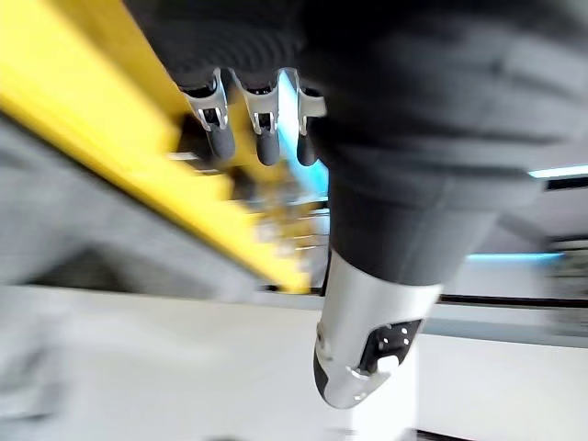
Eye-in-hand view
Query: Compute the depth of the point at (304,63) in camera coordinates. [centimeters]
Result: approx. 6.3 centimeters
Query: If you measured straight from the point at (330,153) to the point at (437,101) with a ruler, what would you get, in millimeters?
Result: approx. 24 millimeters
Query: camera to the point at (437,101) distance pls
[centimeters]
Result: approx. 4.9 centimeters
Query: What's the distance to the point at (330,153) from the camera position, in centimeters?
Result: approx. 6.5 centimeters
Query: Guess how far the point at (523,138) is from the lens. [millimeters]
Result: approx. 54 millimeters
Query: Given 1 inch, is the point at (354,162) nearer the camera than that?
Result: no
